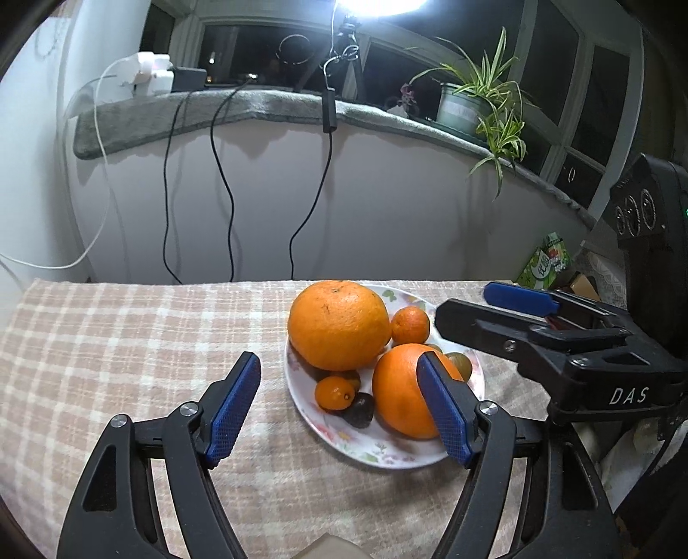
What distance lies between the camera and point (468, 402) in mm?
76

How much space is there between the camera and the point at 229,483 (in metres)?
0.133

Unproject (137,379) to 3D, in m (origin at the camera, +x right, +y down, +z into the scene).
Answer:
(-0.169, 0.079, 0.165)

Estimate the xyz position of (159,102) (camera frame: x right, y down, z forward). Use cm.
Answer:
(-25.1, -25.6, 23.8)

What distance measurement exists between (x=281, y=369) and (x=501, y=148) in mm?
433

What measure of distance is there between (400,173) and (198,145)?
0.336 metres

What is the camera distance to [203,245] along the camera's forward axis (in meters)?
0.425

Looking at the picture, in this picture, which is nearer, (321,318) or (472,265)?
(321,318)

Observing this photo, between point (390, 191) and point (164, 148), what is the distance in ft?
1.271

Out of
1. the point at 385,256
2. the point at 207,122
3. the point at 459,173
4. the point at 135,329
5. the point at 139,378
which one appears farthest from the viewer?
the point at 385,256

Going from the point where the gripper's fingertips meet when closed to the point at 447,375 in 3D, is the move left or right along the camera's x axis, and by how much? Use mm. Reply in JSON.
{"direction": "right", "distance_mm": 42}

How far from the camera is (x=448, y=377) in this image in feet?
0.298

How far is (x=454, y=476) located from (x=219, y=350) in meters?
0.232

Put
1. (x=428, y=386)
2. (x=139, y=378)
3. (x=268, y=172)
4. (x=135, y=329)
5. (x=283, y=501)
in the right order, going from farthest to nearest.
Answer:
(x=268, y=172), (x=135, y=329), (x=139, y=378), (x=283, y=501), (x=428, y=386)

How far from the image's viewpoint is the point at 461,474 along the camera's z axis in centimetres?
16.3

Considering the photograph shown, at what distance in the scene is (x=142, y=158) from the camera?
285 millimetres

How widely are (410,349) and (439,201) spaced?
1.317ft

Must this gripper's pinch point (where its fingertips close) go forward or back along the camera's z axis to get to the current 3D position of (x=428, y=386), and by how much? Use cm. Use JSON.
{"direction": "back", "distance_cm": 3.2}

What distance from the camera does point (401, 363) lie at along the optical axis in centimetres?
17.4

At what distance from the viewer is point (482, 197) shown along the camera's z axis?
1.650ft

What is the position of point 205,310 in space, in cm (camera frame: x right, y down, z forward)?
(-13.4, 2.5, 24.1)

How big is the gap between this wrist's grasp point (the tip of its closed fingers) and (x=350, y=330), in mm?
33

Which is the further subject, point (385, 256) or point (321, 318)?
point (385, 256)

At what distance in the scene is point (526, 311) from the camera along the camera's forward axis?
15.7 centimetres

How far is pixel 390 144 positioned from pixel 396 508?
0.467 m

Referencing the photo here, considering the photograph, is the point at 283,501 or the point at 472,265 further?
the point at 472,265

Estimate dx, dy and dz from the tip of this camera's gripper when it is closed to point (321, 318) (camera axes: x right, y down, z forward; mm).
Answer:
(-11, -14, 35)
